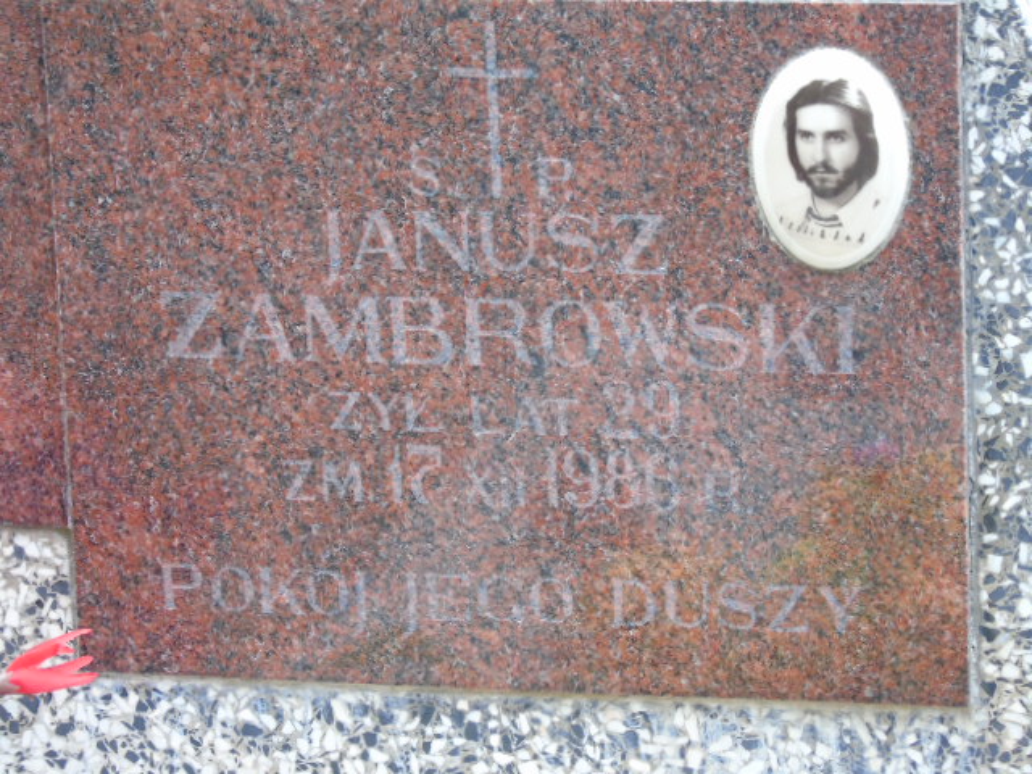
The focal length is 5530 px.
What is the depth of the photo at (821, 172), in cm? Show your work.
Edges: (829, 46), (829, 271)
Actual size ~ 12.3 cm
Size in the image = 271 - 46 = 225 px
Depth = focal length * actual size / size in the image = 5530 * 12.3 / 225 = 302.3 cm
